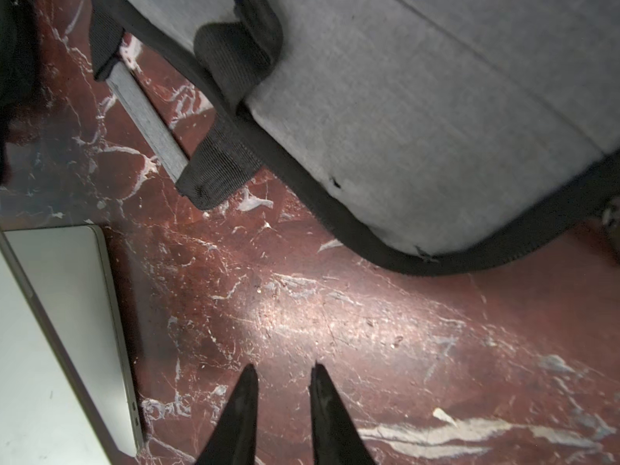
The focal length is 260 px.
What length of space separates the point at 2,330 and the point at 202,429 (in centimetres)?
15.7

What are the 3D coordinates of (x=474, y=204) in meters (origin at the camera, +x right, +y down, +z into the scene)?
(0.057, -0.009, 0.099)

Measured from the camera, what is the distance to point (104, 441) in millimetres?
136

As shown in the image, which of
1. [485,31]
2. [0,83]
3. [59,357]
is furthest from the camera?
[0,83]

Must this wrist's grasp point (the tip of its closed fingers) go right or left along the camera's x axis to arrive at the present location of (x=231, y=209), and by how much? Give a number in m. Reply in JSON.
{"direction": "left", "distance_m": 0.042}

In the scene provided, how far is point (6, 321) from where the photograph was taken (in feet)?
0.422

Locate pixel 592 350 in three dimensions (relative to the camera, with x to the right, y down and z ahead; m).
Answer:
(0.113, 0.044, 0.119)

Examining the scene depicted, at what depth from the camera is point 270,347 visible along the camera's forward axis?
0.572 ft

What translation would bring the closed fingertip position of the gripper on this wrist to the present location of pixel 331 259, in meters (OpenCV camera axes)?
(0.021, -0.035, 0.054)

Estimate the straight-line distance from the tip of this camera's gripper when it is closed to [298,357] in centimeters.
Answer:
7.7

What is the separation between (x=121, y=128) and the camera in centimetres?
18.9

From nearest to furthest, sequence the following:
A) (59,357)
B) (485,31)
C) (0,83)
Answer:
(485,31) → (59,357) → (0,83)

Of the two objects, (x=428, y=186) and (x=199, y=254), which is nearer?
(x=428, y=186)

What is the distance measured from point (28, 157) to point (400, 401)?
391mm

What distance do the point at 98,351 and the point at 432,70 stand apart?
32.0 centimetres

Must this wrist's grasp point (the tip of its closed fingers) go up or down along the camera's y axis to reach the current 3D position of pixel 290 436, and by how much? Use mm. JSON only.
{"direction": "down", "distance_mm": 82}

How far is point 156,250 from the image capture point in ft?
0.647

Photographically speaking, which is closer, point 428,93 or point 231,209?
point 428,93

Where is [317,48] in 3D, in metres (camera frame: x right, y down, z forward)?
(0.002, -0.069, 0.104)

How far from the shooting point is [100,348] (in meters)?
0.228

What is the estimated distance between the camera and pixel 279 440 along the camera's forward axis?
0.186 meters

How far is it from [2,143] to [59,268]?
0.163 meters

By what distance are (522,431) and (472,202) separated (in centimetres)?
10.9

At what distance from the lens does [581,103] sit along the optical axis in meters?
0.080

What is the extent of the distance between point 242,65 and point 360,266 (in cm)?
10.5

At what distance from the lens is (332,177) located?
0.114 metres

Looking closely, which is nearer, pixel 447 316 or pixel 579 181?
pixel 579 181
